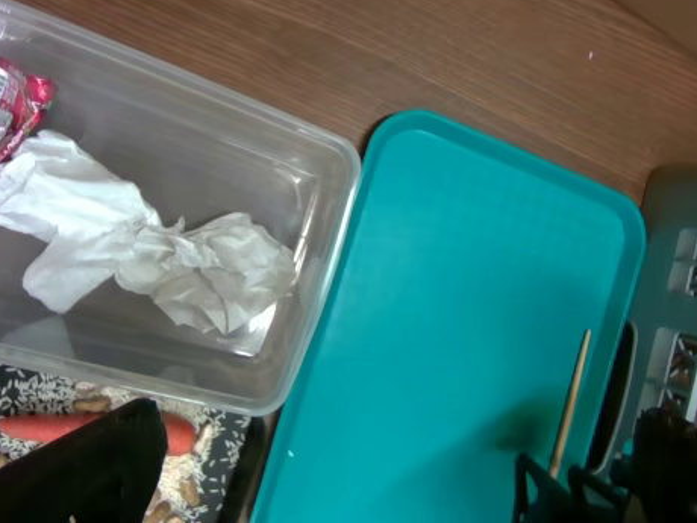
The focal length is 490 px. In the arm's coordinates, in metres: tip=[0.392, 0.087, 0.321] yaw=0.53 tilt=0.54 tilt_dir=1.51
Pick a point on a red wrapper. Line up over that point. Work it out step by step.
Red wrapper: at (2, 99)
Spot straight below the gripper: (276, 291)
Offset right in the image ≈ -0.167 m
Offset up in the image ≈ 0.123 m
Image right, in the arm's axes = (cos(yaw), sin(yaw)) = (cos(0.53), sin(0.53)) = (0.863, 0.506)
Image up, in the arm's axes = (-sin(yaw), cos(yaw)) = (-0.506, 0.863)
Move = offset right × image right + offset up × image up = -0.167 × (0.863, 0.506) + 0.123 × (-0.506, 0.863) = (-0.206, 0.022) m
Target = tip + move = (0.392, 0.087) + (-0.206, 0.022) = (0.186, 0.109) m
Distance to move = √((-0.206)² + 0.022²) = 0.207 m
Lined up already (within 0.02 m)? 0.207 ≥ 0.02, so no
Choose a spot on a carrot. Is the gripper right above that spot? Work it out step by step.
Carrot: at (43, 429)
Spot straight below the gripper: (276, 291)
Offset right in the image ≈ -0.161 m
Offset up in the image ≈ -0.098 m
Image right, in the arm's axes = (cos(yaw), sin(yaw)) = (cos(0.53), sin(0.53)) = (0.863, 0.506)
Image up, in the arm's axes = (-sin(yaw), cos(yaw)) = (-0.506, 0.863)
Move = offset right × image right + offset up × image up = -0.161 × (0.863, 0.506) + (-0.098) × (-0.506, 0.863) = (-0.089, -0.166) m
Target = tip + move = (0.392, 0.087) + (-0.089, -0.166) = (0.303, -0.079) m
Distance to move = √((-0.089)² + (-0.166)²) = 0.188 m
Lined up (within 0.02 m)? 0.188 ≥ 0.02, so no
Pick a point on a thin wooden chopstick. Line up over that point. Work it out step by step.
Thin wooden chopstick: at (585, 343)
Spot straight below the gripper: (276, 291)
Offset right in the image ≈ 0.305 m
Offset up in the image ≈ -0.061 m
Image right, in the arm's axes = (cos(yaw), sin(yaw)) = (cos(0.53), sin(0.53)) = (0.863, 0.506)
Image up, in the arm's axes = (-sin(yaw), cos(yaw)) = (-0.506, 0.863)
Move = offset right × image right + offset up × image up = 0.305 × (0.863, 0.506) + (-0.061) × (-0.506, 0.863) = (0.294, 0.102) m
Target = tip + move = (0.392, 0.087) + (0.294, 0.102) = (0.686, 0.189) m
Distance to move = √(0.294² + 0.102²) = 0.311 m
Lined up already (within 0.02 m)? 0.311 ≥ 0.02, so no
